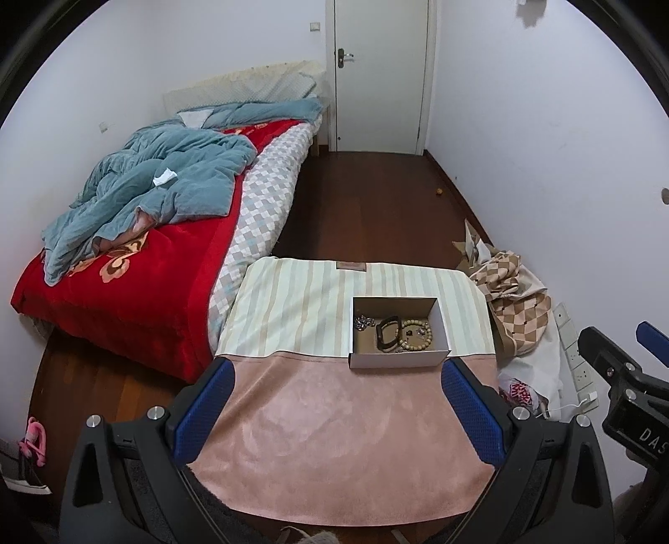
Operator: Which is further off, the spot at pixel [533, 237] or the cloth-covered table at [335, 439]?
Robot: My answer is the spot at pixel [533, 237].
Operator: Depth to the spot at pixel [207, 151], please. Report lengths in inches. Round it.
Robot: That's 34 inches.
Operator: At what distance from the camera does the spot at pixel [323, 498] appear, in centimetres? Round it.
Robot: Looks like 31 centimetres.
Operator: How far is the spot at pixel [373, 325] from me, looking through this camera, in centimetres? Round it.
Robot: I'd estimate 52 centimetres.
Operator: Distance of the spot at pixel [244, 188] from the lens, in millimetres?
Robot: Depth: 826 millimetres.
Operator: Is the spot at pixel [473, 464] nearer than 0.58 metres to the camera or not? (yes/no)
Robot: Yes.
